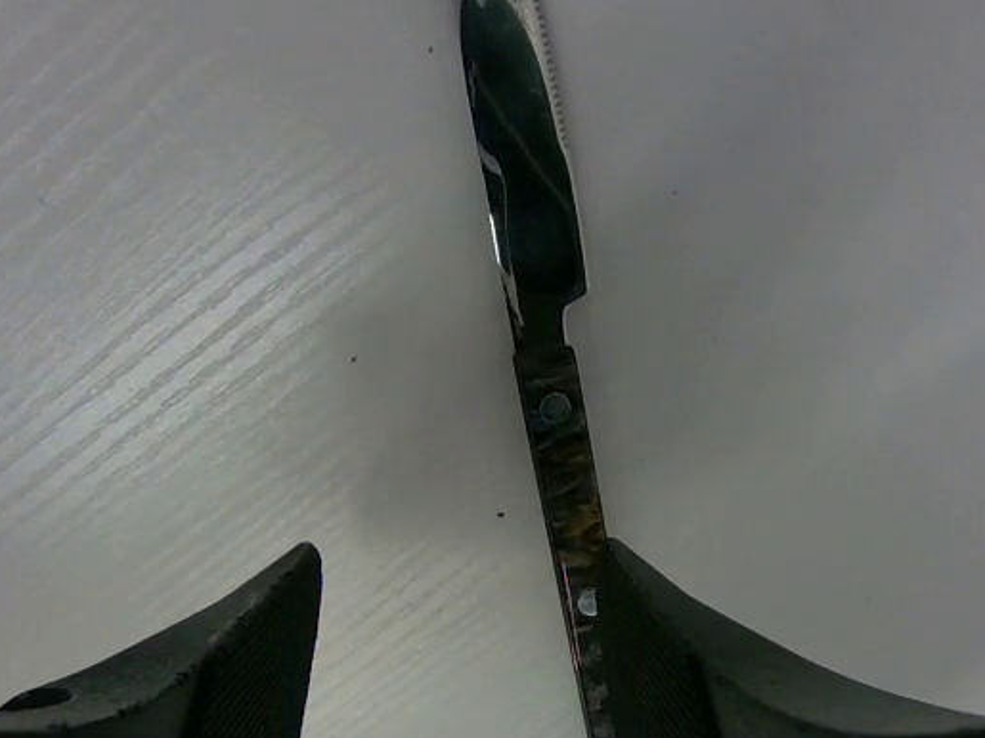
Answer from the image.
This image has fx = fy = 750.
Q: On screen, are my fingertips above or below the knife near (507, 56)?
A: below
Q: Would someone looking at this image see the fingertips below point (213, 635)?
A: nope
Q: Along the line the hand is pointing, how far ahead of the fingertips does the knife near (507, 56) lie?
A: about 0.069 metres
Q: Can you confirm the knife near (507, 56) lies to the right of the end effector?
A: yep
